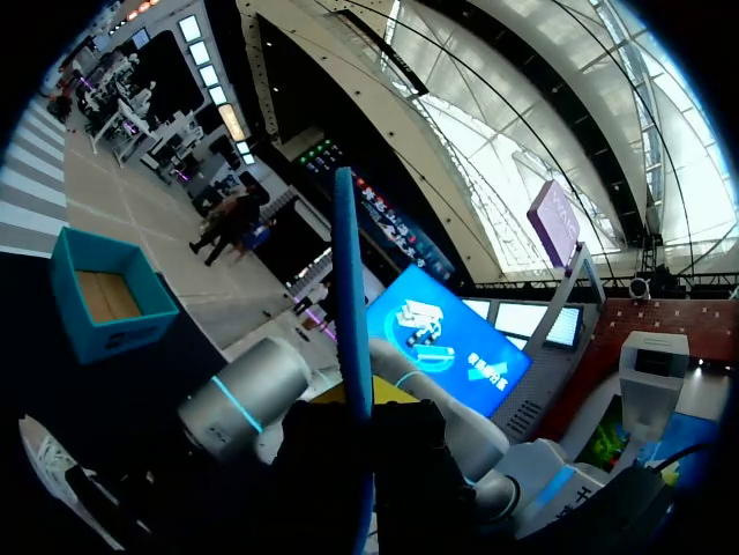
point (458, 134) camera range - 5.32 meters
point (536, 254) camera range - 4.34 meters
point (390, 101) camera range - 5.69 meters
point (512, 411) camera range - 2.13 meters
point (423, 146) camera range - 6.52 meters
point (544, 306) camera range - 2.61 meters
